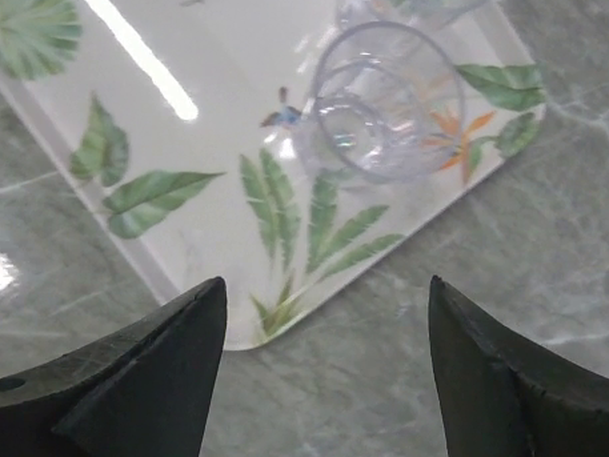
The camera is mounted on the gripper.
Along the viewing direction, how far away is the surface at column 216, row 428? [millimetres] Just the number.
328

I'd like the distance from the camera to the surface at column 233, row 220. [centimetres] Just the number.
33.3

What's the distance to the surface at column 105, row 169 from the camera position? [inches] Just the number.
12.6

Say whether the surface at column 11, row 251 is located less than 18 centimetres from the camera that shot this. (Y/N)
N.

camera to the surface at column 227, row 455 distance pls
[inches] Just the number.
12.9

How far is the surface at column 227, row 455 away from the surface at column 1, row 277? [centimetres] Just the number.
16.9

